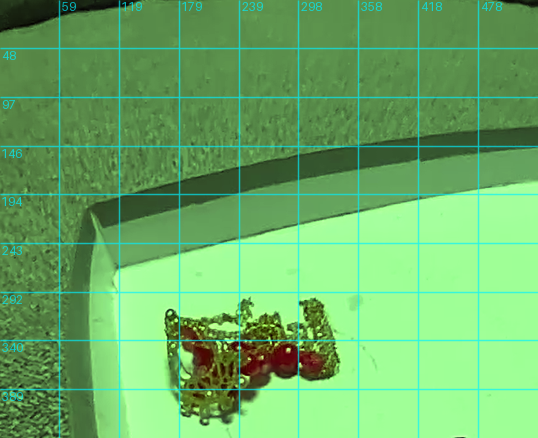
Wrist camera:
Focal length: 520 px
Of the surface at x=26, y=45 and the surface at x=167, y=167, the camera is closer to the surface at x=167, y=167.
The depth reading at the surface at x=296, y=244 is 23.1 cm.
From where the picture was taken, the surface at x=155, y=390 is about 16.8 cm away.
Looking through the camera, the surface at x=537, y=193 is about 26.2 cm away.
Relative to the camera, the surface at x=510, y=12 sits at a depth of 71.0 cm.
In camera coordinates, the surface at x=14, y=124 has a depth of 36.6 cm.
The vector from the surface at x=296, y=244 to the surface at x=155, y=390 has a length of 9.4 cm.
